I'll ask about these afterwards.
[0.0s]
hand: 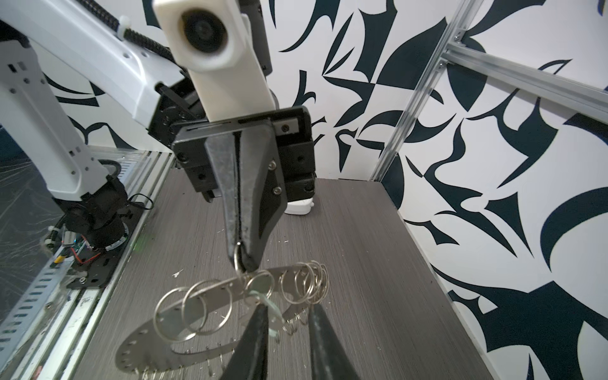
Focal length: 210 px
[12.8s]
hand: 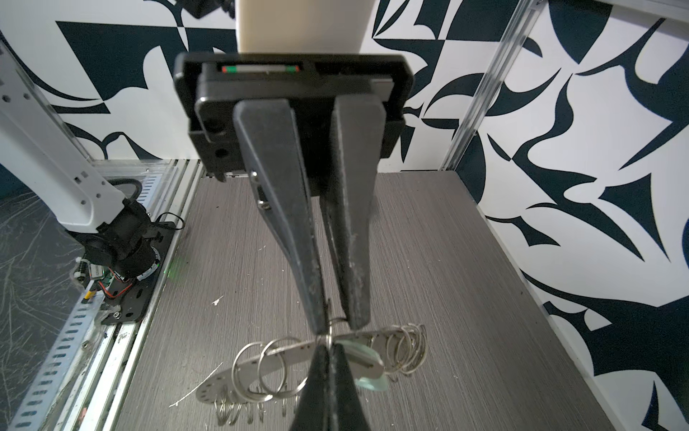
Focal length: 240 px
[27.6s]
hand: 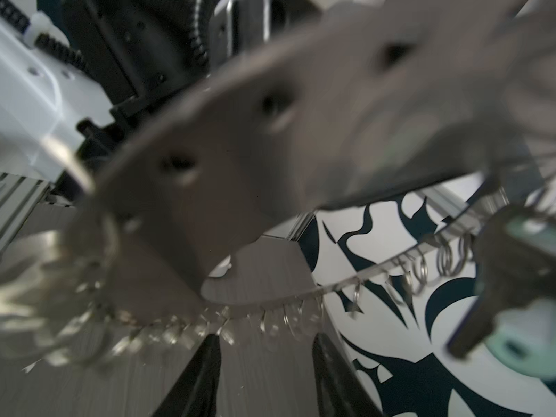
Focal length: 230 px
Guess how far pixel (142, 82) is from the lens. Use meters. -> 0.133 meters
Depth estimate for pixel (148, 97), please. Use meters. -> 0.137 meters
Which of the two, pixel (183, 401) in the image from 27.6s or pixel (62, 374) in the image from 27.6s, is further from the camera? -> pixel (62, 374) in the image from 27.6s
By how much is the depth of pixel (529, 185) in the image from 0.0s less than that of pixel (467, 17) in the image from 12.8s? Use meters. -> 0.106 meters
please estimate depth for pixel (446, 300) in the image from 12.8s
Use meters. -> 0.459 meters
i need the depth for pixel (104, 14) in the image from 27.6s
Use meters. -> 0.119 meters
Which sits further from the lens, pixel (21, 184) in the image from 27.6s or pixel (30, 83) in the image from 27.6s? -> pixel (21, 184) in the image from 27.6s
